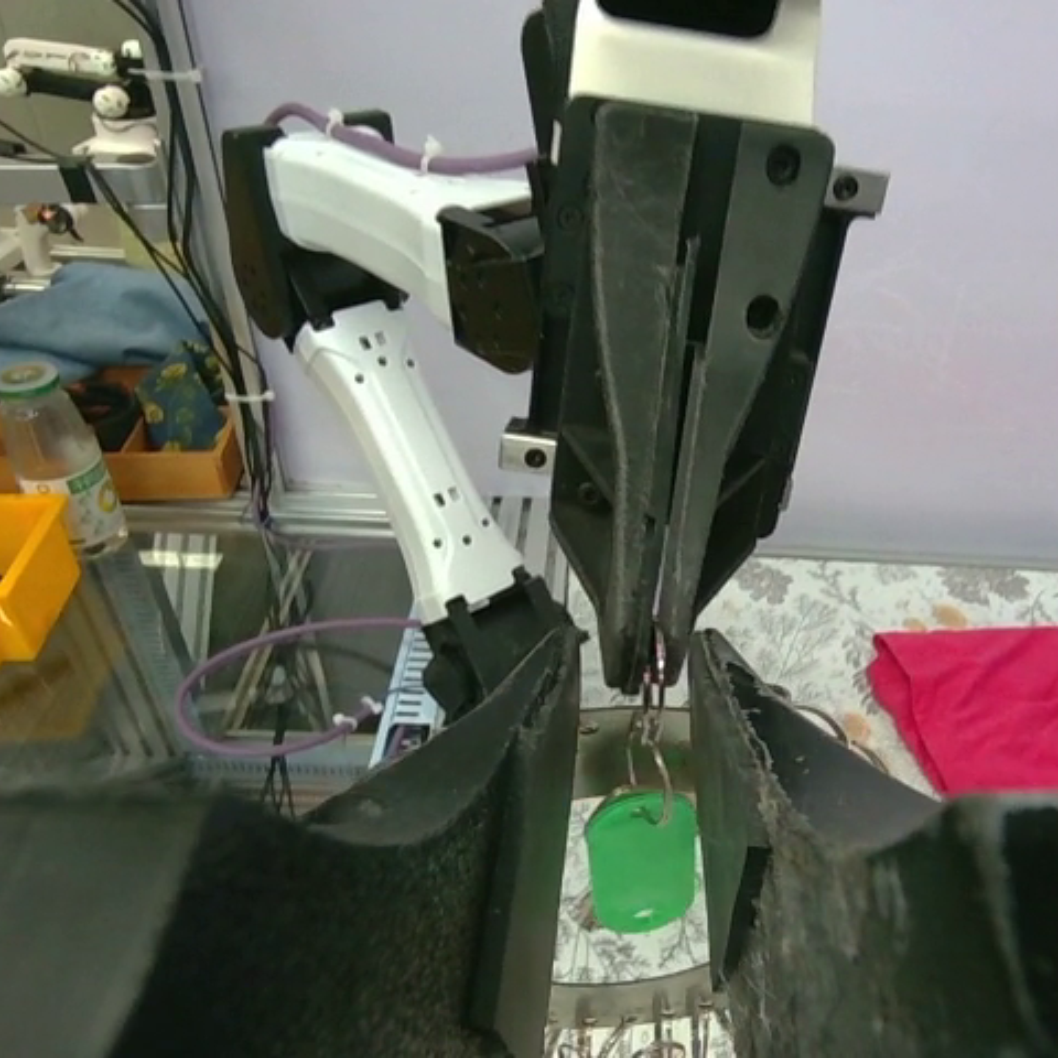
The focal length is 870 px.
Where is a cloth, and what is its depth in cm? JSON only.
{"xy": [997, 706], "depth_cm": 67.4}
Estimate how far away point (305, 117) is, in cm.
46.2
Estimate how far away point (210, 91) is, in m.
0.637
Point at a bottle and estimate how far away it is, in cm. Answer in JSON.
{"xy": [51, 450], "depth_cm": 68.2}
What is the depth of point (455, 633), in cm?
51.8
